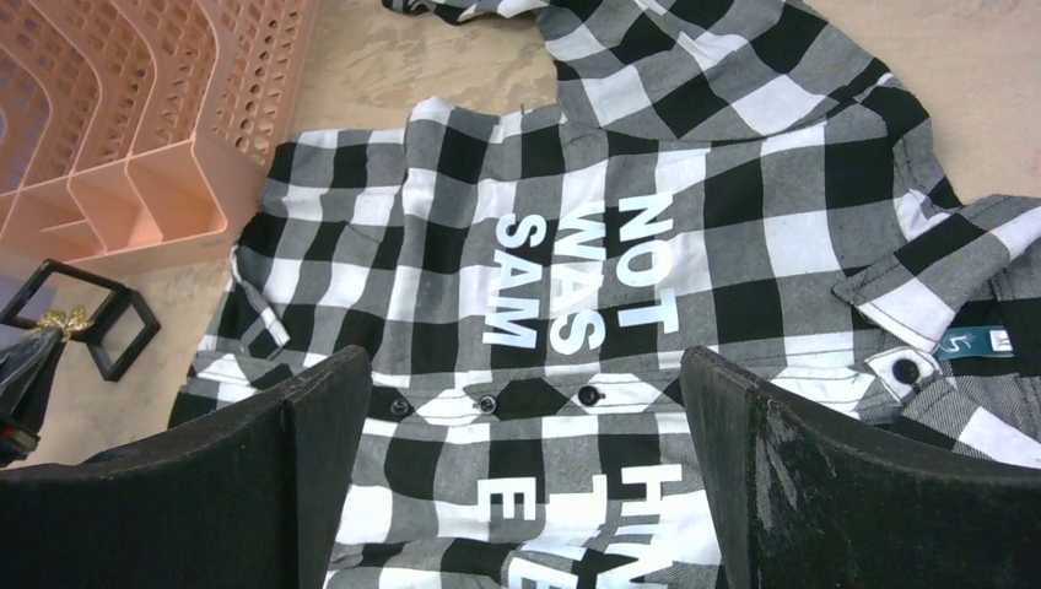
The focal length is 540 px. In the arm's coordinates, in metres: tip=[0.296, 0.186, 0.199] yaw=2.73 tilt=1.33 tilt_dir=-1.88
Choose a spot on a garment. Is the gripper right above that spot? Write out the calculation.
Garment: at (713, 207)
Going straight down, the gripper lands at: (649, 449)
Error right in the image: about 0.055 m
Error up in the image: about 0.139 m
Image right, in the arm's axes = (cos(yaw), sin(yaw)) = (cos(2.73), sin(2.73)) = (-0.916, 0.400)
Image up, in the arm's axes = (-sin(yaw), cos(yaw)) = (-0.400, -0.916)
Move = error right * image right + error up * image up = 0.055 * (-0.916, 0.400) + 0.139 * (-0.400, -0.916) = (-0.106, -0.105) m
Target = tip + move = (0.296, 0.186) + (-0.106, -0.105) = (0.190, 0.081) m
Length of the move = sqrt((-0.106)^2 + (-0.105)^2) = 0.149 m
Lined up (within 0.02 m)? 0.149 >= 0.02, so no
